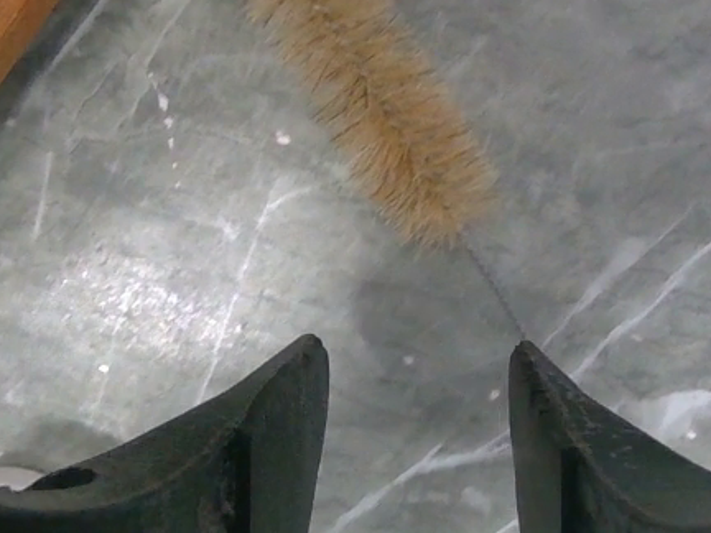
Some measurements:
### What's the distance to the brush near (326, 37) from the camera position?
roughly 13.8 cm

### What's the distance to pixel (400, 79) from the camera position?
roughly 14.2 cm

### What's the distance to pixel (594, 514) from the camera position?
roughly 6.6 cm

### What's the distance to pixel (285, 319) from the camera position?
roughly 17.1 cm

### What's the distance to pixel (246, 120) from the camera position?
roughly 16.0 cm

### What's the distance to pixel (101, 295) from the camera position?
roughly 17.2 cm

